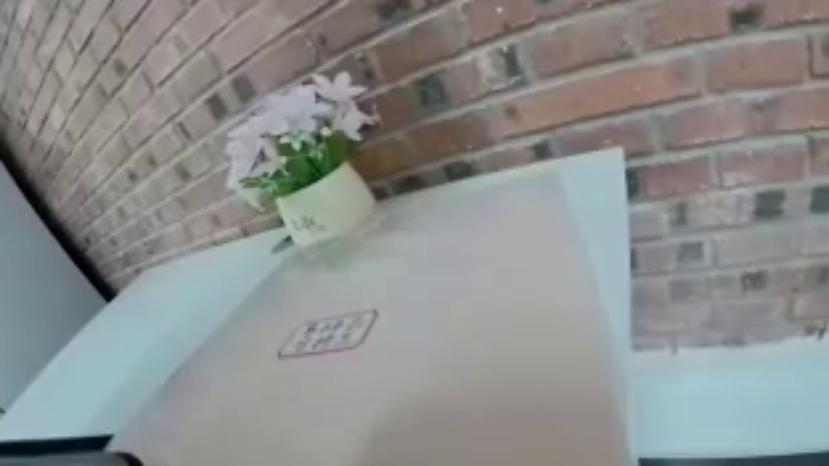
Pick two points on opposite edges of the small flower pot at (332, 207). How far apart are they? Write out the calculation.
Physical size ~ 11.8 cm
Opposite edges: (287, 228), (367, 188)
Apparent size = sqrt((367 - 287)**2 + (228 - 188)**2) = 89 px
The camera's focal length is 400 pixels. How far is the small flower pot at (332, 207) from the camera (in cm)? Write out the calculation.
Depth = focal length * physical size / apparent size = 400 * 11.8 / 89 = 53.0 cm
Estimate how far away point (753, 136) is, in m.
0.359
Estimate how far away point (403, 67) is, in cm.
44.4
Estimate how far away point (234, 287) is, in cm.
54.7
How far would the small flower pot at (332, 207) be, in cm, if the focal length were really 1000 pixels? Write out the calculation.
Depth = focal length * physical size / apparent size = 1000 * 11.8 / 89 = 132.6 cm
